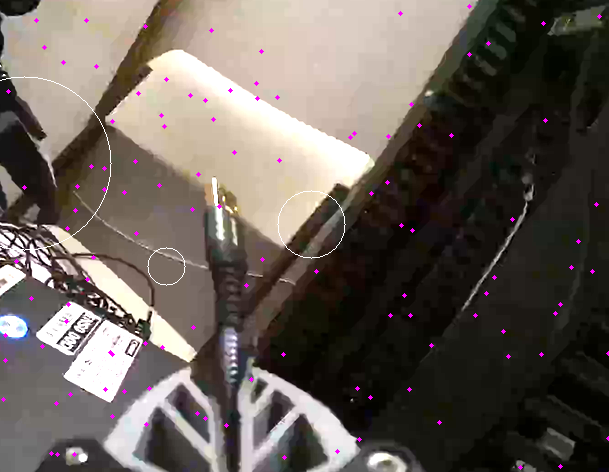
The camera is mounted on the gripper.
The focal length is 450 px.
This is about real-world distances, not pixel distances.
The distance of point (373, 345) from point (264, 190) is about 53 cm.
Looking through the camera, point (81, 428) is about 20 cm away.
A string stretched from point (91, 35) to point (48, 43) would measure 9 cm.
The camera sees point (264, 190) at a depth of 75 cm.
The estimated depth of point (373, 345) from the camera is 109 cm.
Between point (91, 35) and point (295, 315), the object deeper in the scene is point (295, 315).
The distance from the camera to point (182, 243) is 111 cm.
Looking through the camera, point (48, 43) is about 81 cm away.
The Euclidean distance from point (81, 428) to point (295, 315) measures 90 cm.
